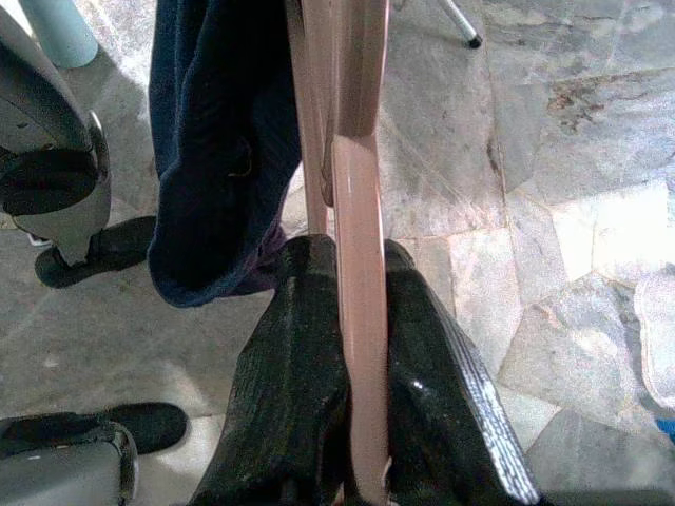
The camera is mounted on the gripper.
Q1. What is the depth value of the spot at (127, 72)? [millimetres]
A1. roughly 766 mm

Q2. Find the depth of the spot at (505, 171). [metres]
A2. roughly 0.95 m

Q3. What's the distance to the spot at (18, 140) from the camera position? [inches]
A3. roughly 12 in

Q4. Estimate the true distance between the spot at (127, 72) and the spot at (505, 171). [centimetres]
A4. roughly 80 cm

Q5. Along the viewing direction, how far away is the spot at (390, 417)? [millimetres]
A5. roughly 61 mm

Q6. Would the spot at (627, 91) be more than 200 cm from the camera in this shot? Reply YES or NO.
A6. NO

